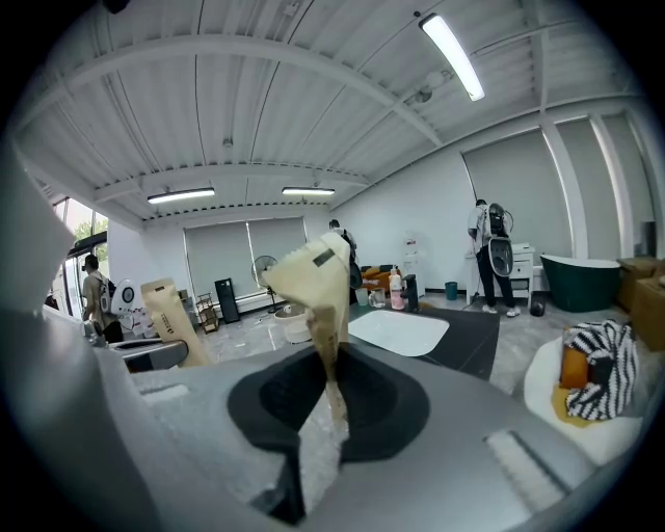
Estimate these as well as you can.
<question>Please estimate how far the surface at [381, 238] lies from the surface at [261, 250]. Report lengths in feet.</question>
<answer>11.0 ft</answer>
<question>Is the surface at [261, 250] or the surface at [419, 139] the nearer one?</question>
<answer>The surface at [419, 139]</answer>
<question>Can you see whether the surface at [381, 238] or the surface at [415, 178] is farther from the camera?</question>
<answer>The surface at [381, 238]</answer>
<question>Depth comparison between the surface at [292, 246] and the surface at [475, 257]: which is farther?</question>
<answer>The surface at [292, 246]</answer>
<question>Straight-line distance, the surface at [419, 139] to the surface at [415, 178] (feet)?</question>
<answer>2.6 ft</answer>
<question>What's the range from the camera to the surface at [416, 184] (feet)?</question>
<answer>9.3 ft</answer>
